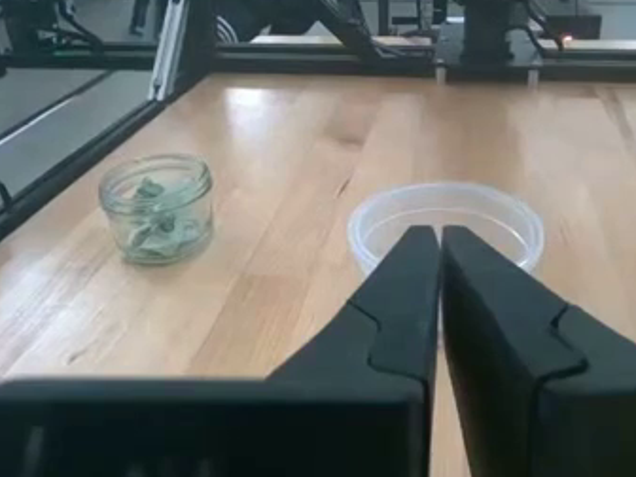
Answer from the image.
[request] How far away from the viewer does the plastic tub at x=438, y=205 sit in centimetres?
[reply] 37.8 centimetres
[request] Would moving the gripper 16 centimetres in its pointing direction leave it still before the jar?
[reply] yes
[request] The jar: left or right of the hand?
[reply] left
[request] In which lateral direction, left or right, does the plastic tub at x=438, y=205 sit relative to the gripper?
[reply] right
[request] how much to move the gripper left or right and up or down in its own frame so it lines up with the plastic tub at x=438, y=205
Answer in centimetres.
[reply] 2.7 centimetres right, then 10.1 centimetres down
